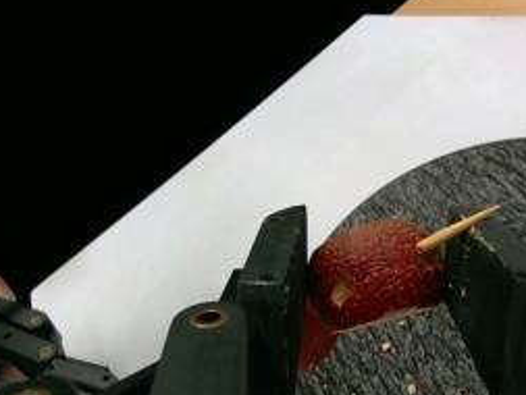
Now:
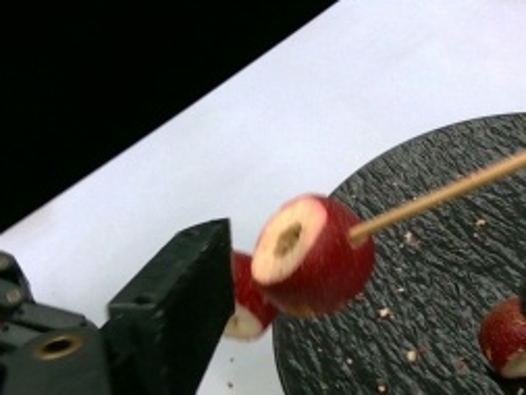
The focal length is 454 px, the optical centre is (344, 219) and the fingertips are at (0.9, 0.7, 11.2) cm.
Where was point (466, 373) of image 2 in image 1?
out of view
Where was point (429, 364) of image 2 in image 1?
out of view
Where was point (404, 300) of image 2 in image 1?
[405, 333]
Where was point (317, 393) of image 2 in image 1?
out of view
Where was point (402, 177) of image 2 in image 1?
[401, 210]
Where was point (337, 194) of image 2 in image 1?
[339, 230]
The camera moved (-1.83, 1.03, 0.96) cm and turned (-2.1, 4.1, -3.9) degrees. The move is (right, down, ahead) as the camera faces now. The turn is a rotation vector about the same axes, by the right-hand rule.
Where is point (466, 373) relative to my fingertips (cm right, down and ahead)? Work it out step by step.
Match in image 1: out of view, so can't triangulate
Depth by eye ≈ 18.1 cm
Right of the camera = (x − centre x) × depth / focal length = (466 − 344) × 18.1 / 454 = 4.9 cm
Down from the camera = (y − centre y) × depth / focal length = (373 − 219) × 18.1 / 454 = 6.1 cm
From the fingertips = (right, down, depth) − fingertips = (4.9, 6.1, 18.1) − (0.9, 0.7, 11.2) = (4.0, 5.4, 6.9) cm
If I closed now, would that point be between the fingertips? no
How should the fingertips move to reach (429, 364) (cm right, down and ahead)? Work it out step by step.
Match in image 1: out of view, so can't triangulate
Depth by eye ≈ 19.0 cm
Right of the camera = (x − centre x) × depth / focal length = (429 − 344) × 19.0 / 454 = 3.6 cm
Down from the camera = (y − centre y) × depth / focal length = (364 − 219) × 19.0 / 454 = 6.1 cm
From the fingertips = (right, down, depth) − fingertips = (3.6, 6.1, 19.0) − (0.9, 0.7, 11.2) = (2.7, 5.4, 7.8) cm
If I closed now, would that point be between the fingertips? no
